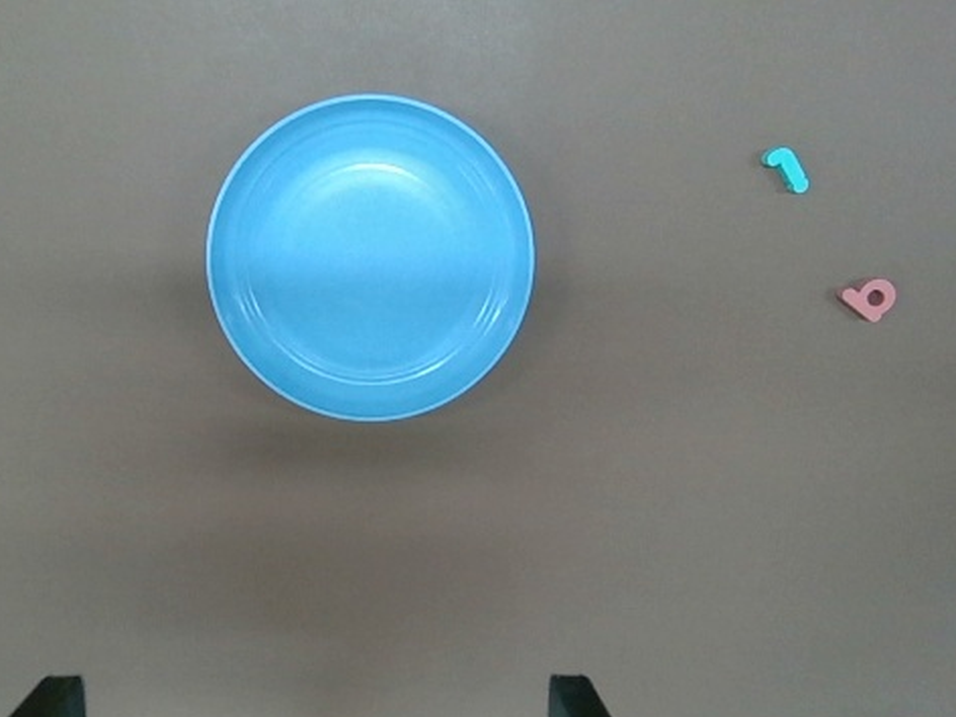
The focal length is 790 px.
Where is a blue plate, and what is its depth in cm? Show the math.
Pixel: (369, 260)
Opposite edges: (207, 258), (533, 258)
Apparent size = 533 - 207 = 326 px
Actual size: about 19.7 cm
Distance = focal length * actual size / apparent size = 790 * 19.7 / 326 = 47.7 cm
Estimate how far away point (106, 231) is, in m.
0.490
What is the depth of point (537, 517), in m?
0.552
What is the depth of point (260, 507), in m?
0.550
